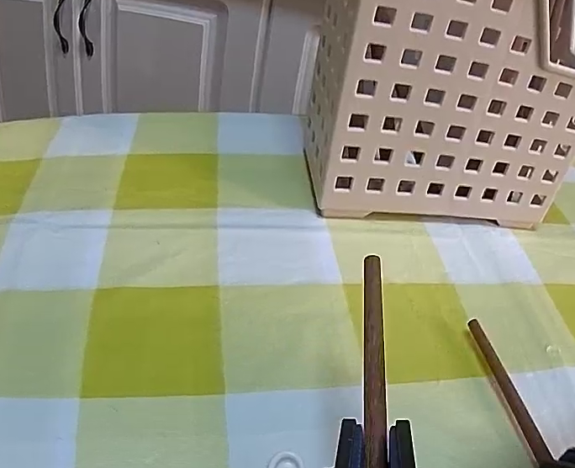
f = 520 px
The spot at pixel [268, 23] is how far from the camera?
65.6 cm
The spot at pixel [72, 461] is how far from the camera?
15.7 cm
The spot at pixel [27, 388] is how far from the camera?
17.7 cm
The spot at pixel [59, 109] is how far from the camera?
95.3 cm
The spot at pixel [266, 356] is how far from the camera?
20.2 cm
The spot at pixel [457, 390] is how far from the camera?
19.5 cm
